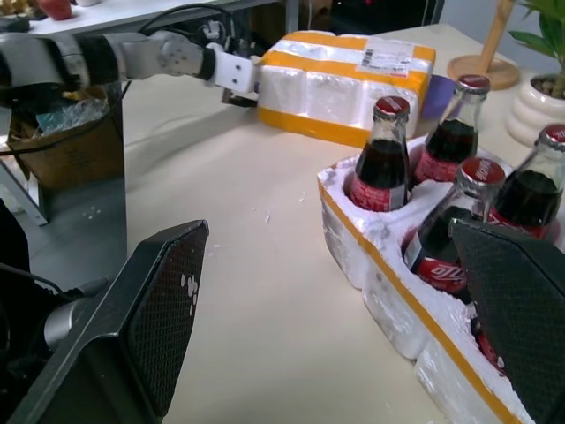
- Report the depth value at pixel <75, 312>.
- 17.6 inches
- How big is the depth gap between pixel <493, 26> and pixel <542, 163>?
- 12.8 inches
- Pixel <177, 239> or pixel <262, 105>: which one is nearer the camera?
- pixel <177, 239>
